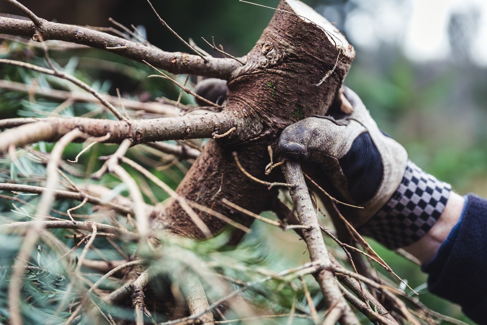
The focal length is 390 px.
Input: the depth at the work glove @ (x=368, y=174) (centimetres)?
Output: 41cm
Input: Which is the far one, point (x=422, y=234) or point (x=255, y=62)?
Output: point (x=422, y=234)
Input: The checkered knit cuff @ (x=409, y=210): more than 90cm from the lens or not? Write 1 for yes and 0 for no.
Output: 0
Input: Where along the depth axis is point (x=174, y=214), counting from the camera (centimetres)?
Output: 40cm
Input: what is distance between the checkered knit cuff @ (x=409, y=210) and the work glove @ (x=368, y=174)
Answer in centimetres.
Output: 7cm
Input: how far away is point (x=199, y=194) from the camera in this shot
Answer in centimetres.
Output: 39cm
